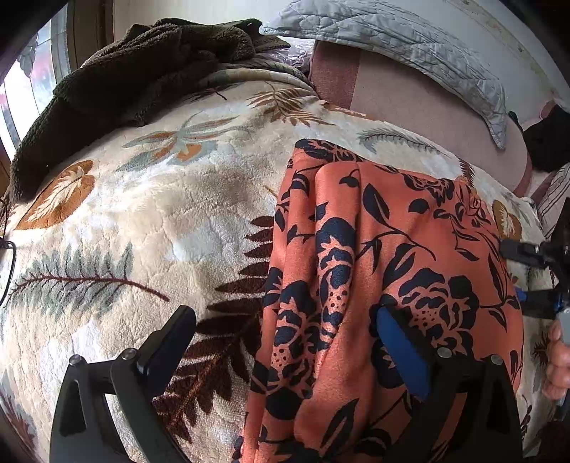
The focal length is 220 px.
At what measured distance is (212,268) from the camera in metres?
0.14

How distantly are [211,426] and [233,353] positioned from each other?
4.8 cm

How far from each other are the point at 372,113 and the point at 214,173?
419mm

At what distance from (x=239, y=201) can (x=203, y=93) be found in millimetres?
289

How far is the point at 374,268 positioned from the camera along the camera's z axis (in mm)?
102

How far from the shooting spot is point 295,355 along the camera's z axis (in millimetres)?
92

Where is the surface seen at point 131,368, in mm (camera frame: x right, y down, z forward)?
(-55, 44, 55)

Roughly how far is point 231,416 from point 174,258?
104 millimetres

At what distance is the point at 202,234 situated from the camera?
14.3 cm

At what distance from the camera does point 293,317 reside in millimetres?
101

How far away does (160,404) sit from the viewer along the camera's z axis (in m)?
0.08

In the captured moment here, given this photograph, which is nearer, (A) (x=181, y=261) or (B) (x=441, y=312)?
(B) (x=441, y=312)

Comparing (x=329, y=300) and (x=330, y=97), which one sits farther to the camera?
(x=330, y=97)

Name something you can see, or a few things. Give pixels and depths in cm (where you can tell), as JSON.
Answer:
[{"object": "dark brown fleece", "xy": [143, 71]}, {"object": "pink bedsheet", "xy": [410, 103], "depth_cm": 35.3}, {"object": "cream leaf-patterned blanket", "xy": [143, 221], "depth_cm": 13.9}, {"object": "grey quilted pillow", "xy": [410, 39]}]

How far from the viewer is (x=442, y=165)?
299 millimetres

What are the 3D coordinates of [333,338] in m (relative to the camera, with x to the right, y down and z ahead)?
(0.022, 0.041, 0.087)

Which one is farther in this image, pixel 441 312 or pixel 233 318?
pixel 233 318

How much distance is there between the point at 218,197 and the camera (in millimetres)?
159
